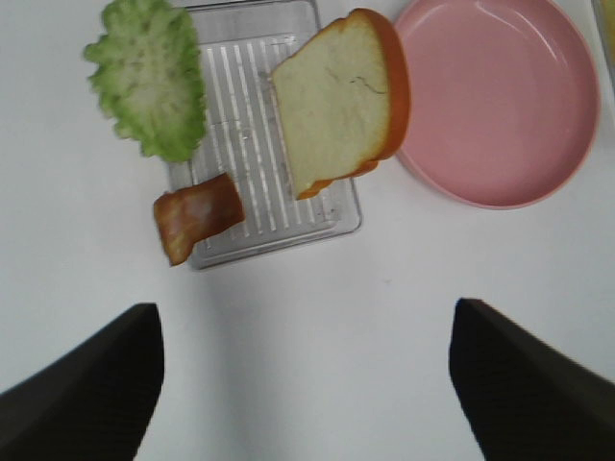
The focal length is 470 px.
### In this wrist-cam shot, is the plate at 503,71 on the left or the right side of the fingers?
Right.

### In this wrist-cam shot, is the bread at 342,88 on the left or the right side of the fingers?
Right.

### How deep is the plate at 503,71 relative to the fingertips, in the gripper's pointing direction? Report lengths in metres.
Approximately 0.356 metres.

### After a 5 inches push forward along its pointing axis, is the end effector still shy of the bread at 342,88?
Yes.

